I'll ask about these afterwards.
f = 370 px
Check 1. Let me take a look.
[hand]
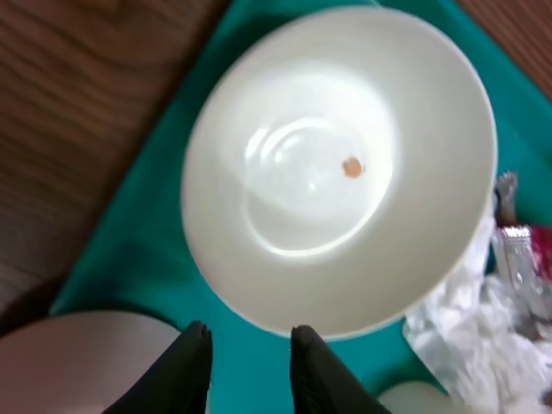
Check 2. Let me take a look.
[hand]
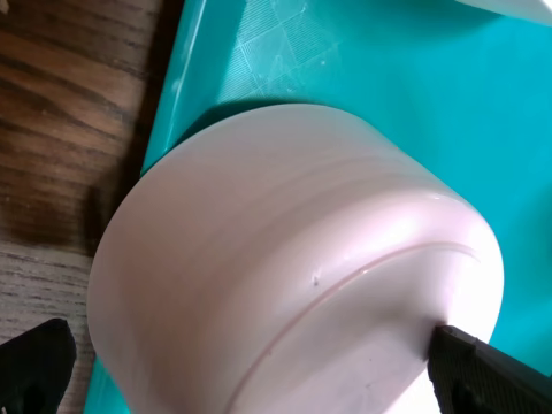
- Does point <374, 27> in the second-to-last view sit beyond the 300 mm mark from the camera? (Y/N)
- N
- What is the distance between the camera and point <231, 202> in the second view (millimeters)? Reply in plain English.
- The z-distance from the camera to point <231, 202> in the second view is 76 mm.
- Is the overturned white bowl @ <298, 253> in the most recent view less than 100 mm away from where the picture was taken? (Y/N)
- Y
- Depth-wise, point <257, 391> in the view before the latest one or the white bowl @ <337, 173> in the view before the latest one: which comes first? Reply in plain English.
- Comparing point <257, 391> in the view before the latest one and the white bowl @ <337, 173> in the view before the latest one, the smaller distance from the camera belongs to the white bowl @ <337, 173> in the view before the latest one.
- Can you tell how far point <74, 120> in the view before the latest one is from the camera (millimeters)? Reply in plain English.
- The estimated depth of point <74, 120> in the view before the latest one from the camera is 145 mm.
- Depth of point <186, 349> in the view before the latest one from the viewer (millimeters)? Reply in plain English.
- Point <186, 349> in the view before the latest one lies at roughly 75 mm from the camera.
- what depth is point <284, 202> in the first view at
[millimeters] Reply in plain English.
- The z-distance from the camera to point <284, 202> in the first view is 171 mm.
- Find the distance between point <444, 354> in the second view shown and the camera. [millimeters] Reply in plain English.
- Judging by eye, point <444, 354> in the second view shown is 91 mm from the camera.
